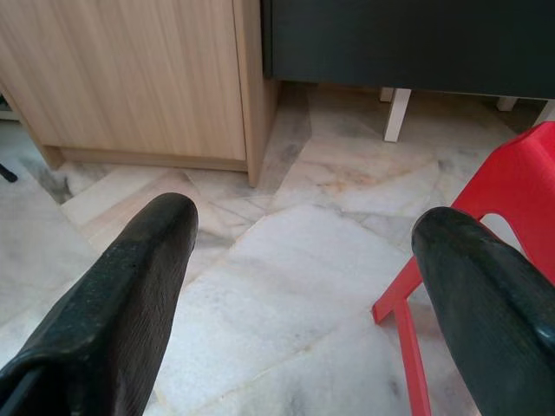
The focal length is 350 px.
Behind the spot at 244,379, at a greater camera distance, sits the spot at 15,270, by fifteen centimetres.
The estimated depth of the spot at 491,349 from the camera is seven centimetres.
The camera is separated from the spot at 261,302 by sixty-nine centimetres.
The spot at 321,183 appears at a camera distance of ninety-two centimetres.
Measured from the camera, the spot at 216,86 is seventy-two centimetres away.
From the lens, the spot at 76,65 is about seventy-two centimetres away.
